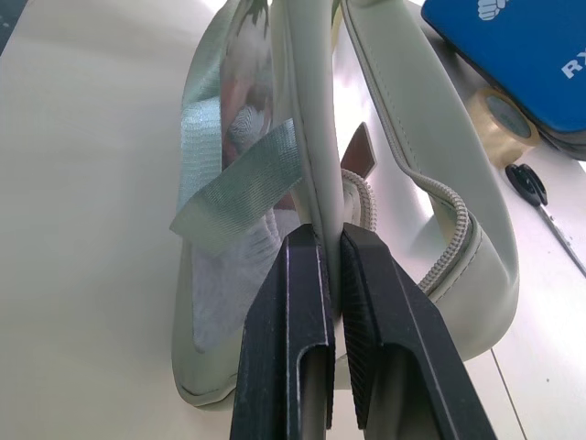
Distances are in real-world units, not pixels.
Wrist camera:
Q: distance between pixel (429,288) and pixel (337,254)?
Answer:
~1.0 inches
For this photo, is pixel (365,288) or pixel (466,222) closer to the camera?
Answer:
pixel (365,288)
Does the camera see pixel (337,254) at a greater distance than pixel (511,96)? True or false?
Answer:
false
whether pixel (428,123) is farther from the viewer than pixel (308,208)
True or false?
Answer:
true
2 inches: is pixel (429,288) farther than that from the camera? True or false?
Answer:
true
